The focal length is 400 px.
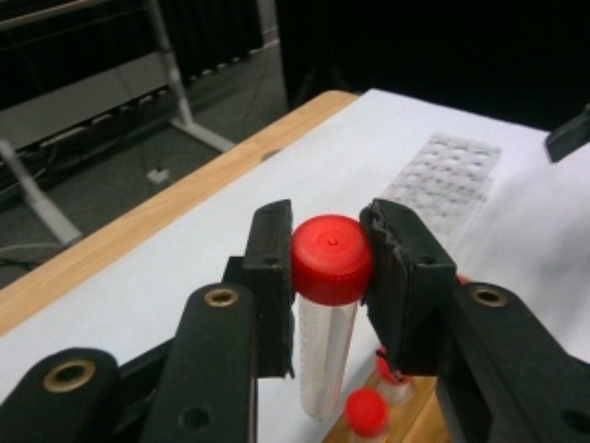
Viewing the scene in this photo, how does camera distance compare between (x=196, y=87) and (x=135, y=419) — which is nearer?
(x=135, y=419)

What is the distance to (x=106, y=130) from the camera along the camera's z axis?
2065 millimetres

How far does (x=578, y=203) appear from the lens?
0.469 m

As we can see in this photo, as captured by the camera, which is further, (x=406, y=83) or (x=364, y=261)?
(x=406, y=83)

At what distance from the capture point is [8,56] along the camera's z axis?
162.7 centimetres

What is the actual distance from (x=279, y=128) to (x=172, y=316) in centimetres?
41.3

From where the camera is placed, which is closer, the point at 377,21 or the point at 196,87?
the point at 377,21

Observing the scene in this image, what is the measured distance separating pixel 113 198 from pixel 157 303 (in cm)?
137.3

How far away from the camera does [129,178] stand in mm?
1739

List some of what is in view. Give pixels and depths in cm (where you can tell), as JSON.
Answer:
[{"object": "red cap", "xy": [330, 259], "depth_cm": 9.1}, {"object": "clear test tube", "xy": [329, 312]}]

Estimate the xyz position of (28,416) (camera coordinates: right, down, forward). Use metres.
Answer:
(-0.033, 0.024, 0.049)

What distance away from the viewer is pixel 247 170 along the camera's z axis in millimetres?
618

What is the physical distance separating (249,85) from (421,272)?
7.943 feet

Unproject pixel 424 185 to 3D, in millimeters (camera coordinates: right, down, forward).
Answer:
(133, -37, 412)

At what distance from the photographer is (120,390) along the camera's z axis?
6.1cm

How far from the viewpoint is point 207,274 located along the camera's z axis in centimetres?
44.2

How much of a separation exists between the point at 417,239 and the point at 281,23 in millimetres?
1635

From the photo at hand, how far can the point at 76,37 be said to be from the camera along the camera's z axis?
177.8 centimetres
